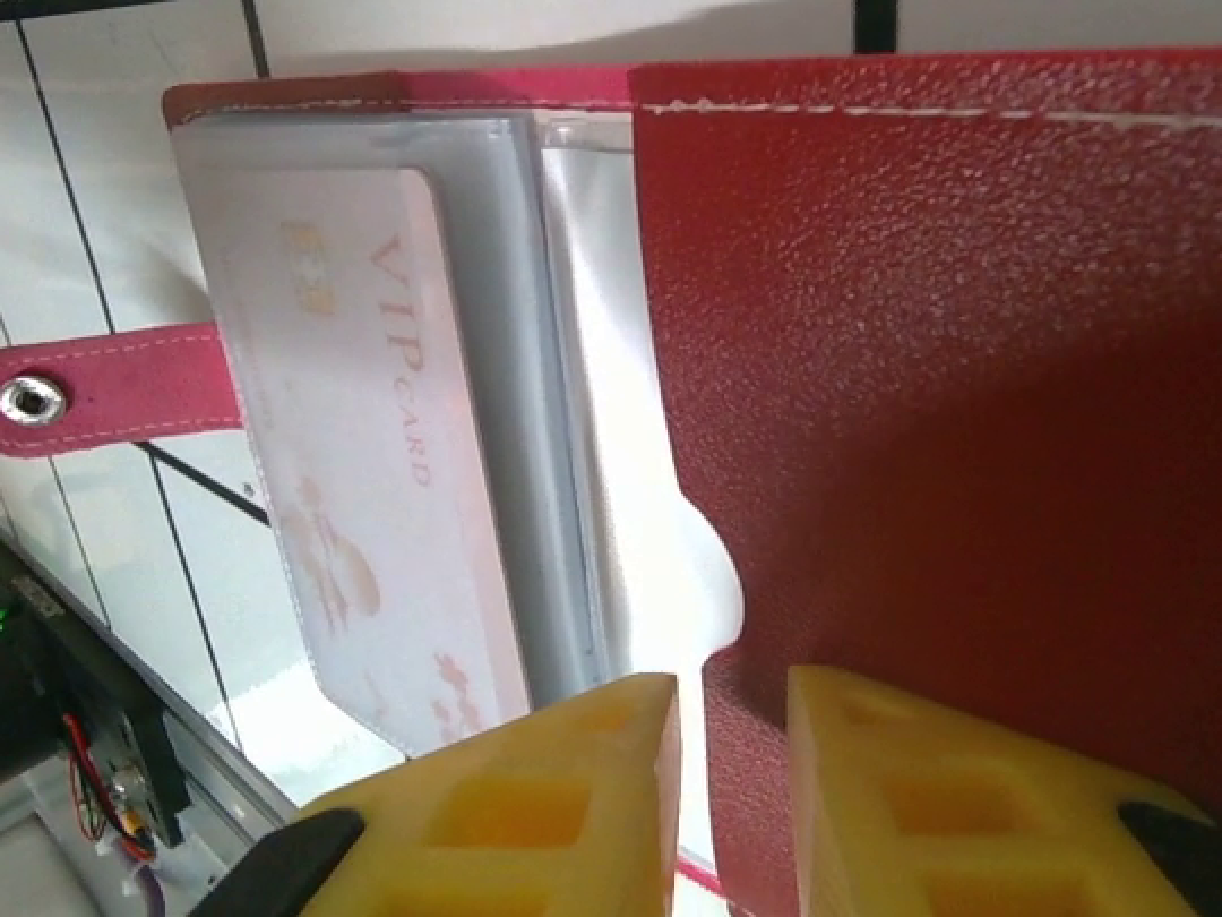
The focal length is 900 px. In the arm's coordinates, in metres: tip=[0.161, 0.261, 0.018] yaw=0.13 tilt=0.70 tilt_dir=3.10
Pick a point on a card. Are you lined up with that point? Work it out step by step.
Card: pixel (365, 444)
Spot straight below the gripper: (758, 694)
Gap right in the picture ≈ -0.056 m
Gap up in the picture ≈ 0.018 m
Picture right, in the arm's axes = (cos(yaw), sin(yaw)) = (cos(0.13), sin(0.13)) = (0.992, 0.130)
Picture up, in the arm's axes = (-sin(yaw), cos(yaw)) = (-0.130, 0.992)
Move = gap right × picture right + gap up × picture up = -0.056 × (0.992, 0.130) + 0.018 × (-0.130, 0.992) = (-0.058, 0.011) m
Goal = tip + move = (0.161, 0.261) + (-0.058, 0.011) = (0.103, 0.272) m
Distance to move = √((-0.058)² + 0.011²) = 0.059 m
Lined up (within 0.02 m)? 0.059 ≥ 0.02, so no
